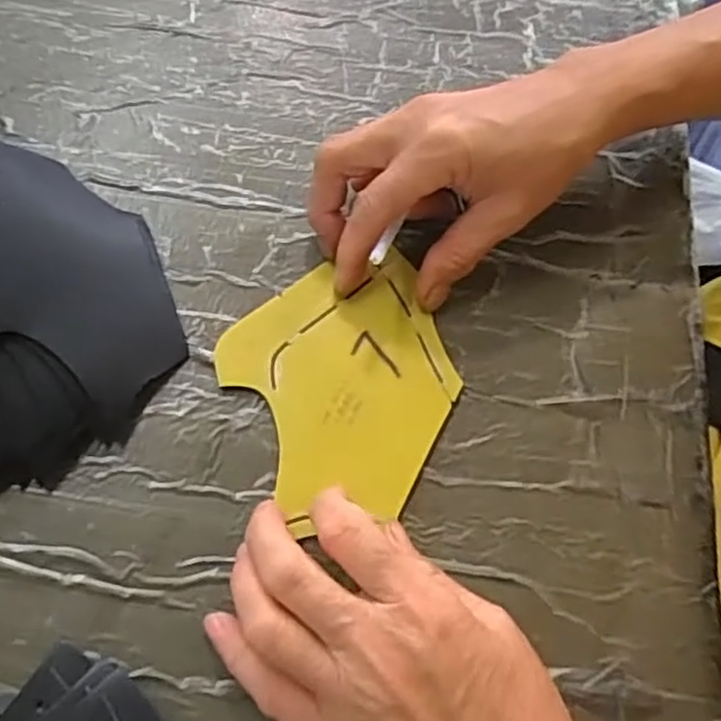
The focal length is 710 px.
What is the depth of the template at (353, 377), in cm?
32.2
